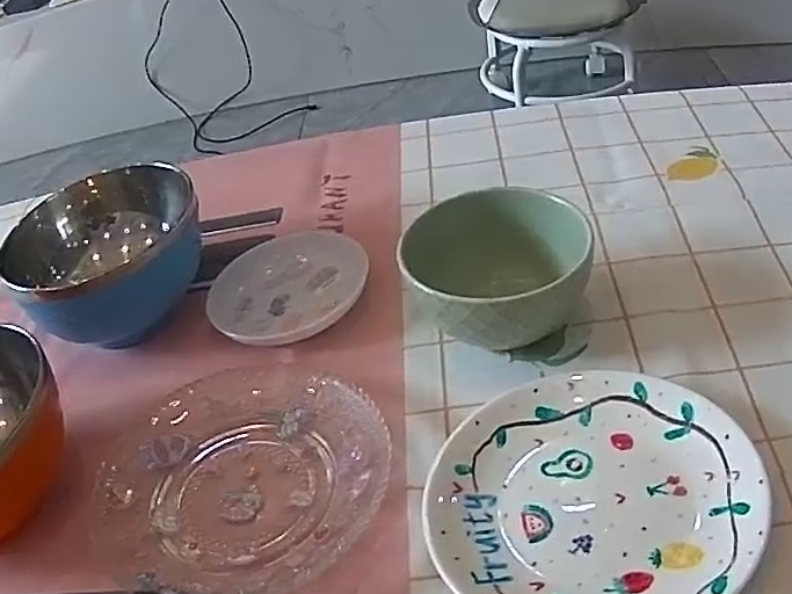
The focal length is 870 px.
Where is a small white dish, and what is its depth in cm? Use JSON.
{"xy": [293, 287], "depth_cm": 49.8}
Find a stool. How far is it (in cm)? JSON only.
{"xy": [564, 4], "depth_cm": 122.2}
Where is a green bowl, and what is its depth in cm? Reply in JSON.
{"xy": [500, 265], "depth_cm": 46.6}
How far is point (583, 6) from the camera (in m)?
1.230
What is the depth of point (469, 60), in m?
1.561
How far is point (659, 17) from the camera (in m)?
1.503
